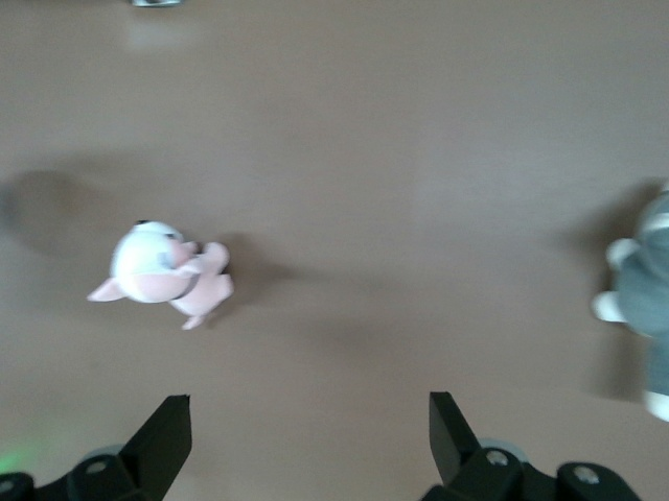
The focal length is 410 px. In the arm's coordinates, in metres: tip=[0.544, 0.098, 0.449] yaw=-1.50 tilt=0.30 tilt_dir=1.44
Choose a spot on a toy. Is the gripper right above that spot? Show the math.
Toy: at (157, 268)
Spot straight below the gripper: (417, 275)
Offset right in the image ≈ -0.316 m
Offset up in the image ≈ 0.020 m
Image right, in the arm's axes = (cos(yaw), sin(yaw)) = (cos(-1.50), sin(-1.50)) = (0.071, -0.997)
Image up, in the arm's axes = (-sin(yaw), cos(yaw)) = (0.997, 0.071)
Move = offset right × image right + offset up × image up = -0.316 × (0.071, -0.997) + 0.020 × (0.997, 0.071) = (-0.002, 0.316) m
Goal = tip + move = (0.544, 0.098) + (-0.002, 0.316) = (0.542, 0.414) m
Distance to move = √((-0.002)² + 0.316²) = 0.316 m
Lined up (within 0.02 m)? 0.316 ≥ 0.02, so no
